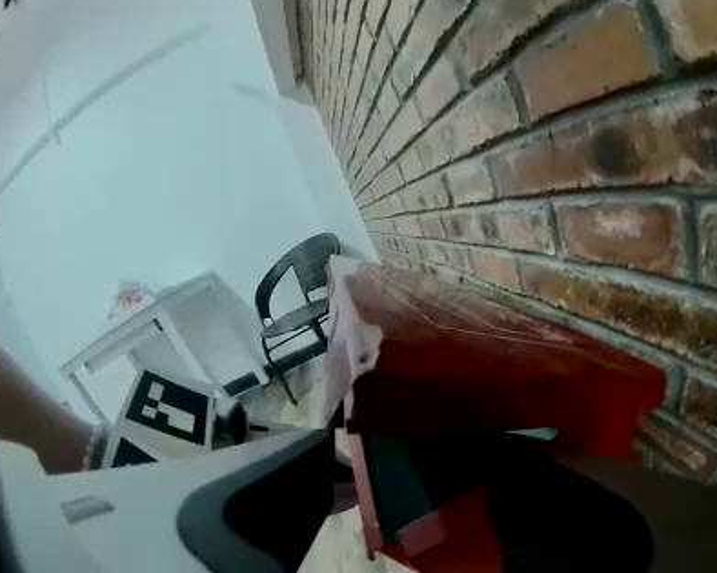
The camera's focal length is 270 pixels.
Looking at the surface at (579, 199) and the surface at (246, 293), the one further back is the surface at (246, 293).
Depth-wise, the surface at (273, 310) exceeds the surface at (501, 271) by 1.24 m.
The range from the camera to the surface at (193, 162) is 1.39 m.
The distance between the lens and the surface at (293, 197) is 1.45 m.
